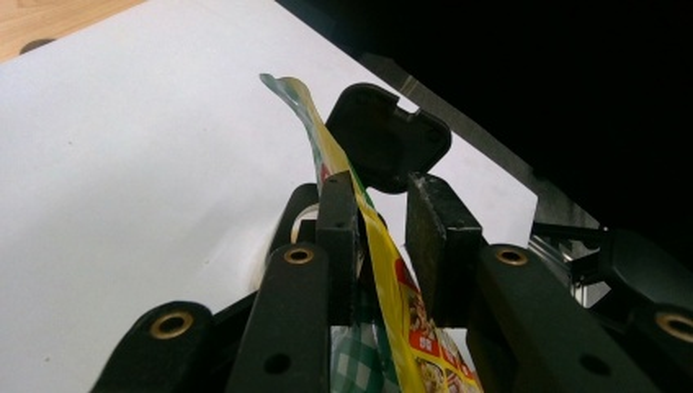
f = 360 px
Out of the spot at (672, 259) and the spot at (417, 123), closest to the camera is the spot at (417, 123).
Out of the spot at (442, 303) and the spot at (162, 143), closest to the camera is the spot at (442, 303).
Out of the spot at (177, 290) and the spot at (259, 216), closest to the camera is the spot at (177, 290).
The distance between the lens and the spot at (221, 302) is twenty-seven centimetres.
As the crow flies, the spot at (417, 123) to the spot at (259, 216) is seventeen centimetres.
